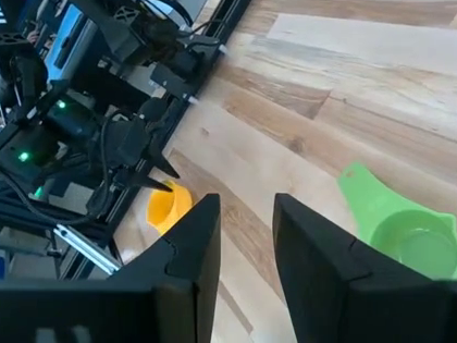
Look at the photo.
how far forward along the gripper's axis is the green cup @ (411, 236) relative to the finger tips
0.140 m.
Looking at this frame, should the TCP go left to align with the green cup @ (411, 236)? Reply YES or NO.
NO
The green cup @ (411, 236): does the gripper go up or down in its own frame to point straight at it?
Down.
